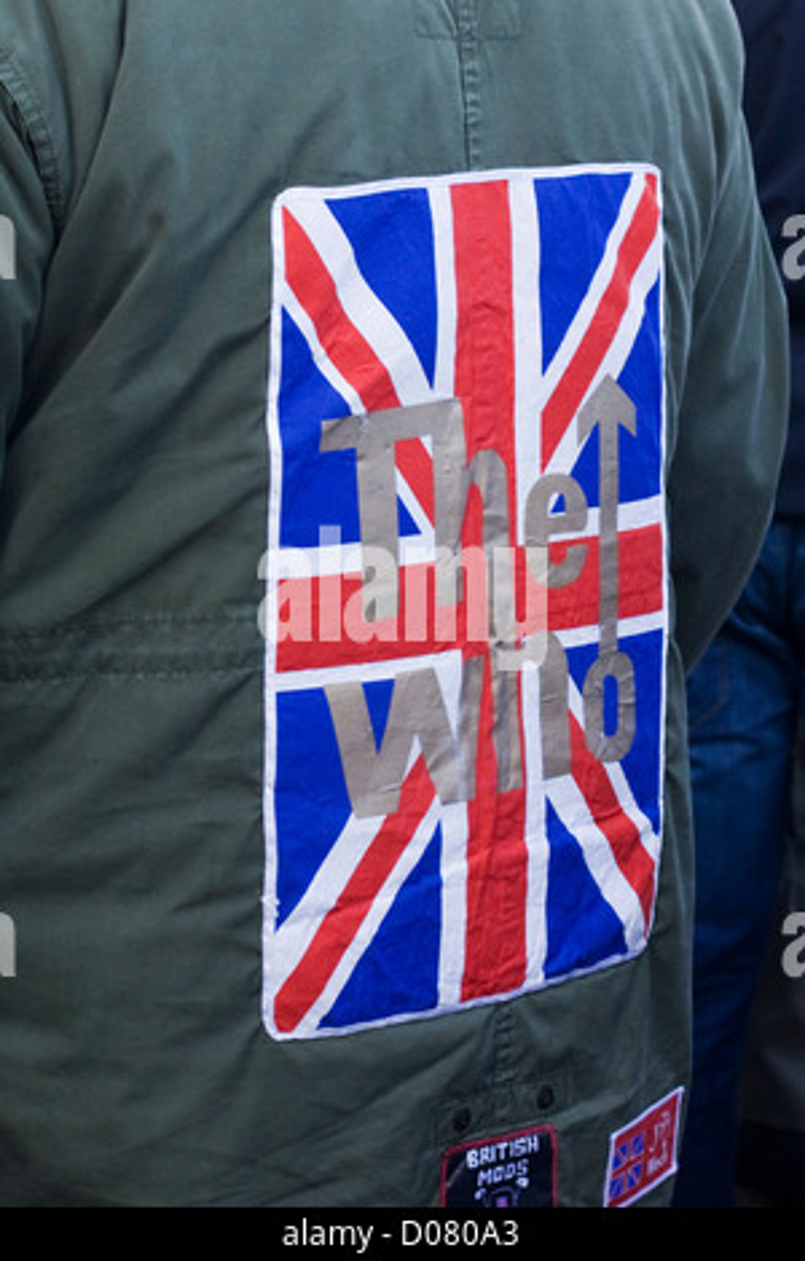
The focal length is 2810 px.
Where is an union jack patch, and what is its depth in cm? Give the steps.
Position in the image: (465, 594)
Edges: (433, 1012), (489, 175)
Apparent span = √((489 - 433)² + (1012 - 175)²) = 839 px
Real span ≈ 51.0 cm
Distance from the camera = focal length · real span / apparent span = 2810 · 51.0 / 839 = 170.8 cm
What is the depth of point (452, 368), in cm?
168.0
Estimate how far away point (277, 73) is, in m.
1.59
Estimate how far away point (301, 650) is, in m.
1.65
